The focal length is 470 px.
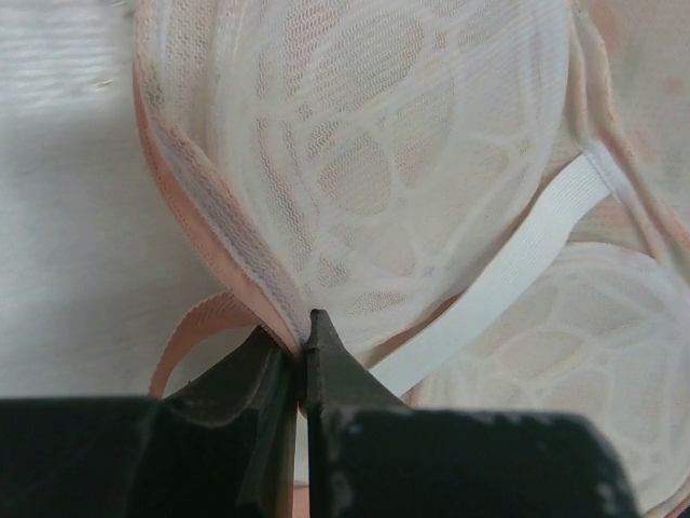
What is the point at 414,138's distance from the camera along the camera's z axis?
0.171 metres

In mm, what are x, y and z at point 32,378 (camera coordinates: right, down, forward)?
(-94, 36, 133)

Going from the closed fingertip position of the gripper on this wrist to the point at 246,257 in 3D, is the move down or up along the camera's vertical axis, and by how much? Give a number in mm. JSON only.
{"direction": "up", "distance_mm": 19}

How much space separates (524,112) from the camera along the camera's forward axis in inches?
7.48

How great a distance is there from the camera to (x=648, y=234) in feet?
0.782

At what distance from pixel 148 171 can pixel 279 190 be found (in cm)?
4.0

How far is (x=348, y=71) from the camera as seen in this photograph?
0.153m

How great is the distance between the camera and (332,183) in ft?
0.521

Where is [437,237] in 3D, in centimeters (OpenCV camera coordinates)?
(3.6, -0.8, 18.6)

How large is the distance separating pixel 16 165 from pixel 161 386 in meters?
0.079

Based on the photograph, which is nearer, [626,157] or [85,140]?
[85,140]

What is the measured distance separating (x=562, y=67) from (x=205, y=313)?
0.550 ft

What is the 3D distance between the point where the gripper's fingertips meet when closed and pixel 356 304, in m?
0.028

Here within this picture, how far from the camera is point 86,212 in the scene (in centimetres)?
13.0

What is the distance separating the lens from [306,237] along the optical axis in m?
0.156

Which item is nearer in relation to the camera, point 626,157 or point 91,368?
point 91,368

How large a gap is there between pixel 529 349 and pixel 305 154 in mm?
142

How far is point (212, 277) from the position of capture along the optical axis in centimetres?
15.3

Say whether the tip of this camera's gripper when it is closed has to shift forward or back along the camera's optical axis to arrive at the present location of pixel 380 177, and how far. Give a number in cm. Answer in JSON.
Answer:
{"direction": "forward", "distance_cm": 1.9}

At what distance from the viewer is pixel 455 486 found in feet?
0.098

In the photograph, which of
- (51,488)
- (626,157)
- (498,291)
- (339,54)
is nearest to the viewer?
(51,488)

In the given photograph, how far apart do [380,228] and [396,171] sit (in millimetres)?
21

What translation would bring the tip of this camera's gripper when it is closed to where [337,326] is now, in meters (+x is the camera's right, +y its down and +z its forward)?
(0.011, 0.005, 0.019)

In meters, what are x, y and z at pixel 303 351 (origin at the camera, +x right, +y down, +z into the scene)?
(-0.010, 0.023, 0.115)

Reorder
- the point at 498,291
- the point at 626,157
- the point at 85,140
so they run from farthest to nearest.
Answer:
1. the point at 626,157
2. the point at 498,291
3. the point at 85,140

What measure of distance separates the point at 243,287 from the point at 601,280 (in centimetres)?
19.0

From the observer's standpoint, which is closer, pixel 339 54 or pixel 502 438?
pixel 502 438
